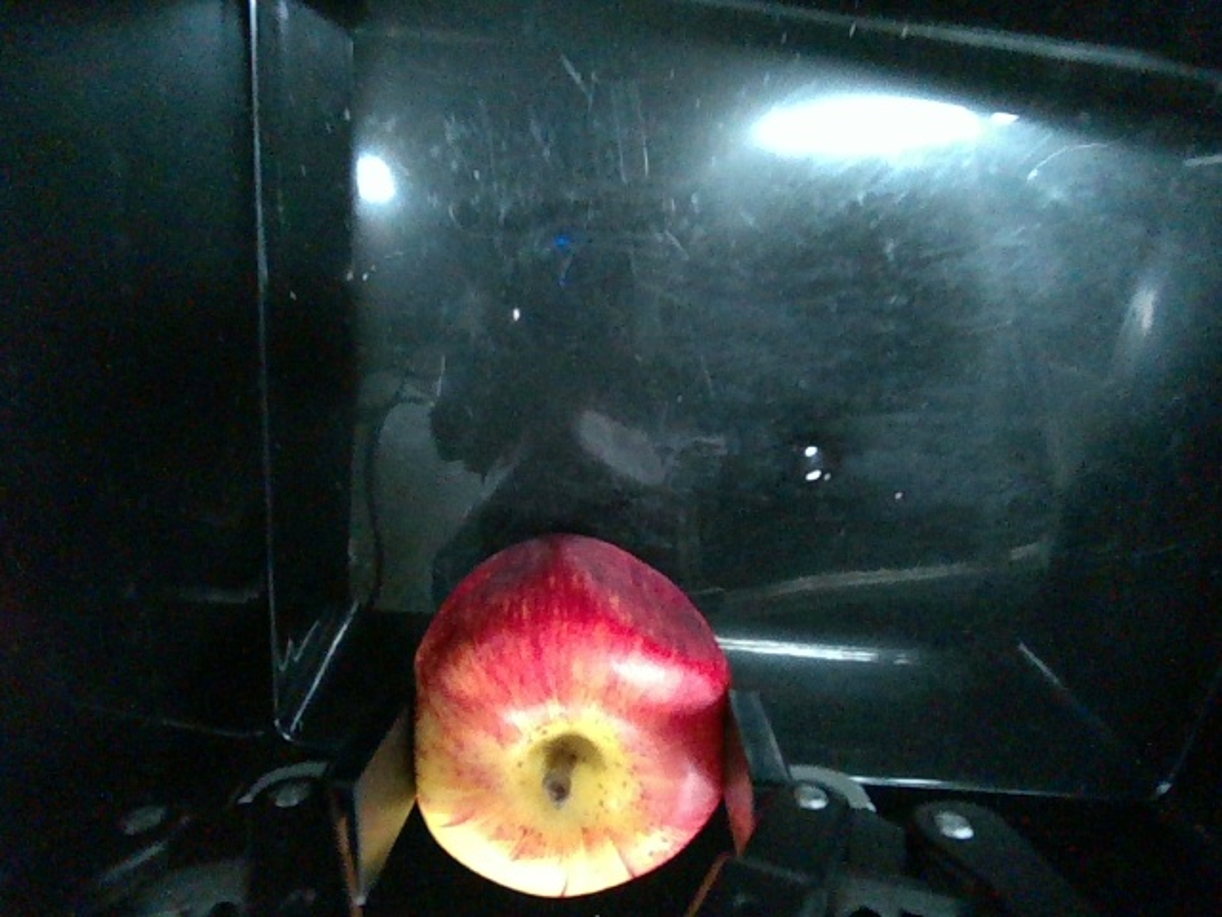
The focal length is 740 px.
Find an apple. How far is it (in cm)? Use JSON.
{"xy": [575, 677], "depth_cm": 13.7}
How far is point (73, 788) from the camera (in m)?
0.150
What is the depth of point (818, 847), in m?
0.100
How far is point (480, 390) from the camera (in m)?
0.198
